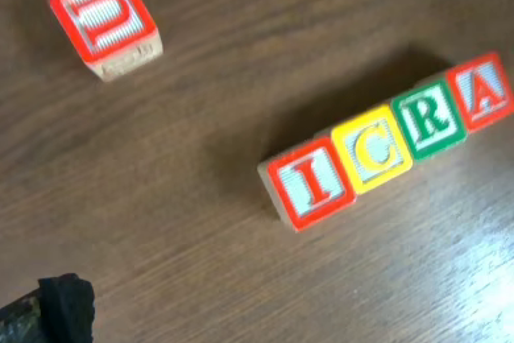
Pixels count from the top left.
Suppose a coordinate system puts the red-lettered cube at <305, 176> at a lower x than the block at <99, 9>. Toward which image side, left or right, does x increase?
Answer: left
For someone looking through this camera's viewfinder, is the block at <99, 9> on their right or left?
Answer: left
